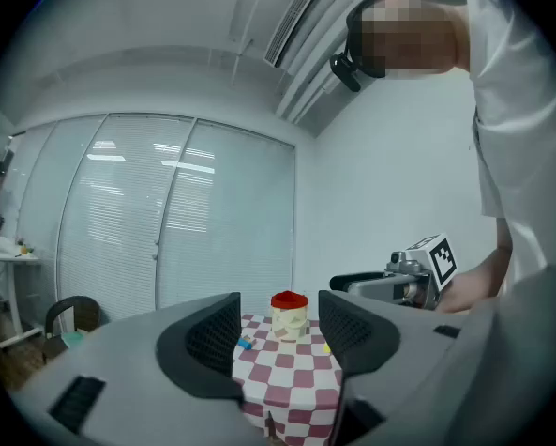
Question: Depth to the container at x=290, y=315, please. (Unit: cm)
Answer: 58.3

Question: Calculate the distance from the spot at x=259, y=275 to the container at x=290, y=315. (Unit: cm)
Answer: 57.8

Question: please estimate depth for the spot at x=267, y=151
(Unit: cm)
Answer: 136.3

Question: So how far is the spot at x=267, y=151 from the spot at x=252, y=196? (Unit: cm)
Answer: 53.4

